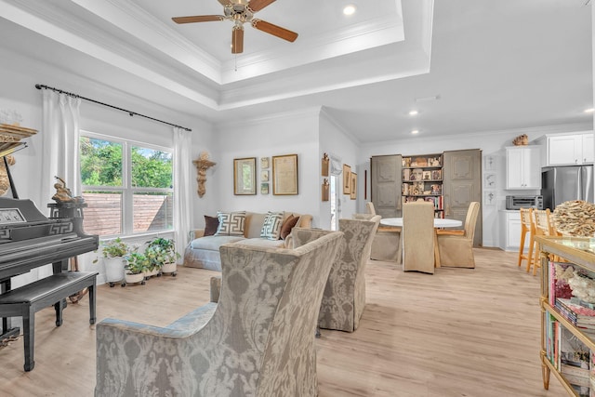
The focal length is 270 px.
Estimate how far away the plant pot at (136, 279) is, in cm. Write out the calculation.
Edge pixels: (125, 280), (144, 278)
Real size ≈ 25.6 cm
Apparent size = √((144 - 125)² + (280 - 278)²) = 19 px
Distance from the camera = focal length · real size / apparent size = 270 · 25.6 / 19 = 363.8 cm
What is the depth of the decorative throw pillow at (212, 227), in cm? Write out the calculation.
Edge pixels: (207, 215), (207, 236)
Real size ≈ 36.6 cm
Apparent size = 236 - 215 = 21 px
Distance from the camera = focal length · real size / apparent size = 270 · 36.6 / 21 = 470.6 cm
